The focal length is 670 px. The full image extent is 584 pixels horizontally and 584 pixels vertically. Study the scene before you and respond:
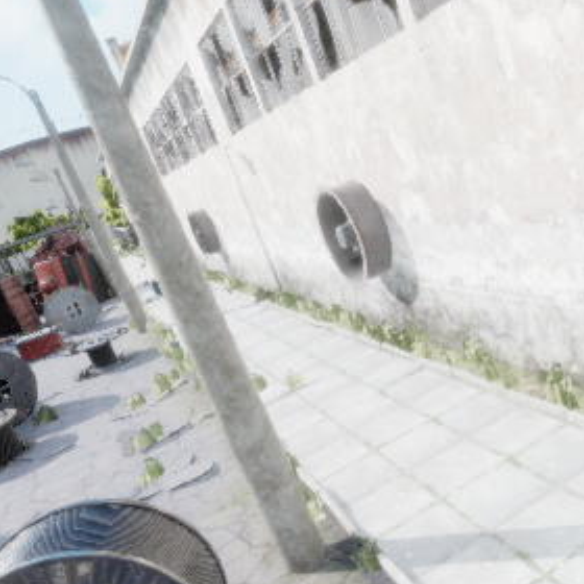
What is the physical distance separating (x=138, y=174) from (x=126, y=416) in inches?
414

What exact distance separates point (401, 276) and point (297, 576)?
7.08m

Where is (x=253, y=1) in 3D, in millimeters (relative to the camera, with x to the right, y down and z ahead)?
(-1138, -10460, 25521)

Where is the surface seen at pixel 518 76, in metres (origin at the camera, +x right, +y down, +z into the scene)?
(2.67, -2.53, 7.59)

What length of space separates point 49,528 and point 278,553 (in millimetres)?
2599

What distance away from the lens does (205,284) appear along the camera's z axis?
698cm

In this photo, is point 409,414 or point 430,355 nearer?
point 409,414

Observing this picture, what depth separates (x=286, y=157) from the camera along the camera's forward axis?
55.7 ft

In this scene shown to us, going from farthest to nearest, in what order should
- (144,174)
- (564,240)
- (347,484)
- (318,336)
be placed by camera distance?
1. (318,336)
2. (347,484)
3. (564,240)
4. (144,174)

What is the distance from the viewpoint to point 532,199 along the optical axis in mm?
8184

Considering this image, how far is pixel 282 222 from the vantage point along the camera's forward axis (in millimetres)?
19708

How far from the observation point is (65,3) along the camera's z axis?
254 inches

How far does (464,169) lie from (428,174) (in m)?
1.10

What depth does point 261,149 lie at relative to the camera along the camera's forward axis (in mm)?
18685

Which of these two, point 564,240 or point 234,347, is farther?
point 564,240

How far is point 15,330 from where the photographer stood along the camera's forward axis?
133 ft

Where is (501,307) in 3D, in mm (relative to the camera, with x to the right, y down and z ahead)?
(3271, 248, 9951)

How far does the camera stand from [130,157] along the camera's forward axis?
6646 millimetres

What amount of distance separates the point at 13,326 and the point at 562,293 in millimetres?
36975

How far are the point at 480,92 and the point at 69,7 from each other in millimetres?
4709

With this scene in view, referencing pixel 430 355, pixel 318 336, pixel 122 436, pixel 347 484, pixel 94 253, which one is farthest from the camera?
pixel 94 253

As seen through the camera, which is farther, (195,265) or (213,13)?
(213,13)

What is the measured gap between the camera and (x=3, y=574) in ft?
17.4
